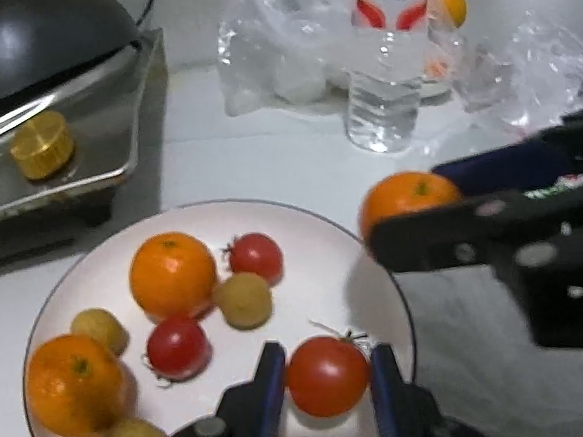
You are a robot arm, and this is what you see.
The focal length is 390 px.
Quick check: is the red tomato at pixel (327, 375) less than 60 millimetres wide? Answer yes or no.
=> yes
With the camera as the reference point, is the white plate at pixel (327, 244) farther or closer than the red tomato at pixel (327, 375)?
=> farther
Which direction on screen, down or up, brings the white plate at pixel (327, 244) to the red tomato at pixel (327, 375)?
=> down
